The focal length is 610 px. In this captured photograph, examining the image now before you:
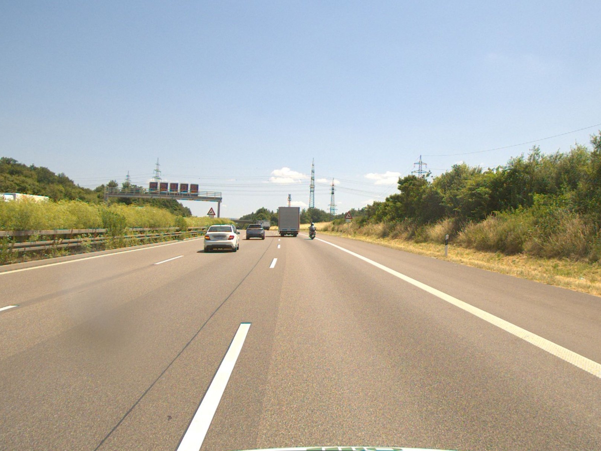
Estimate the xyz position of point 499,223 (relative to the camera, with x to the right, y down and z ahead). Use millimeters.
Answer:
(11039, -79, 33327)

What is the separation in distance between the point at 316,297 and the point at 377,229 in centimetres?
5518

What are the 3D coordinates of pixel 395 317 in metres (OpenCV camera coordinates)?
(1.59, 1.47, 10.10)

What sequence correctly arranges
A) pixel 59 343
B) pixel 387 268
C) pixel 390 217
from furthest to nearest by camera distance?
1. pixel 390 217
2. pixel 387 268
3. pixel 59 343

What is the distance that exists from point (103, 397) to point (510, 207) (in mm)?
33501

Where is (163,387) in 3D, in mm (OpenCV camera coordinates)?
(-1265, 1432, 5687)

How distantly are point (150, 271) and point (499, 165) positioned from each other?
89.4 ft

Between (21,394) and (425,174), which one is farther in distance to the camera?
(425,174)

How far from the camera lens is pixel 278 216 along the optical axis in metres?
72.4

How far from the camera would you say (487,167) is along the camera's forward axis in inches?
1589

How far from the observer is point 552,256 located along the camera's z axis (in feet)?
77.6

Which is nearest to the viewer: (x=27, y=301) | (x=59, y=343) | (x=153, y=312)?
(x=59, y=343)

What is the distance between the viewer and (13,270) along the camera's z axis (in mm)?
20607

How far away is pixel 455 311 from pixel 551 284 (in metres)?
6.33

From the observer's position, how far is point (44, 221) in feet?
79.7

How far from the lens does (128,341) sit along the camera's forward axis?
800 cm

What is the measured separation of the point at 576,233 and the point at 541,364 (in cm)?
1766

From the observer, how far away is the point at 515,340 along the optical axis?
26.3 ft

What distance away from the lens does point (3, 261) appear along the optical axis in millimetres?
20607

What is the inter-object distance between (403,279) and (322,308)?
21.3 feet

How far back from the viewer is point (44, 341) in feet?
26.5

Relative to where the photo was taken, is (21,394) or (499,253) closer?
(21,394)

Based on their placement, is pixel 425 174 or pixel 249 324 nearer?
pixel 249 324
